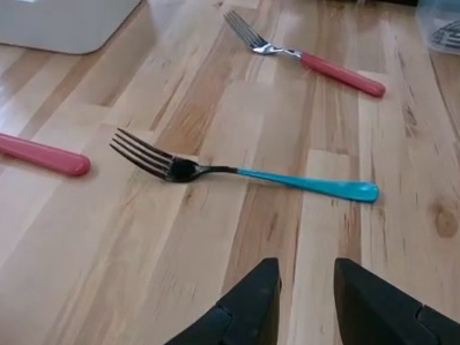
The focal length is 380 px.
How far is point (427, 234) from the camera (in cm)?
27.1
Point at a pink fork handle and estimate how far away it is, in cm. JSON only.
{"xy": [368, 85], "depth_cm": 37.7}
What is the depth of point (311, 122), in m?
0.342
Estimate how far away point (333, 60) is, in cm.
41.9
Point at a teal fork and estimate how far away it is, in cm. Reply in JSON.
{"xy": [175, 169], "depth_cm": 28.2}
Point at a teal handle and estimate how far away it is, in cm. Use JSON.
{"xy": [355, 190], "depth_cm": 28.7}
